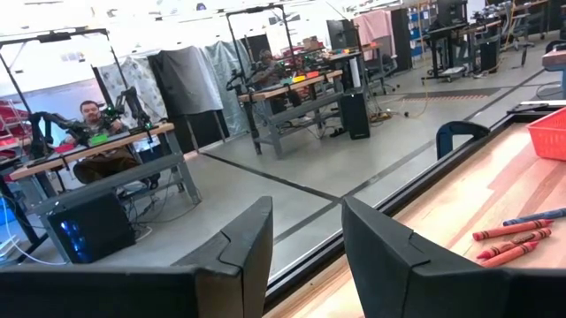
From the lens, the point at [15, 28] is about 358.8 centimetres away.
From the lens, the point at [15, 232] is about 272.8 centimetres away.
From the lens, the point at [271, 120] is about 357.4 centimetres away.
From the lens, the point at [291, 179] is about 306.0 centimetres away.
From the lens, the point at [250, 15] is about 432.7 centimetres away.
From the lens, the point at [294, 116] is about 365.1 centimetres away.
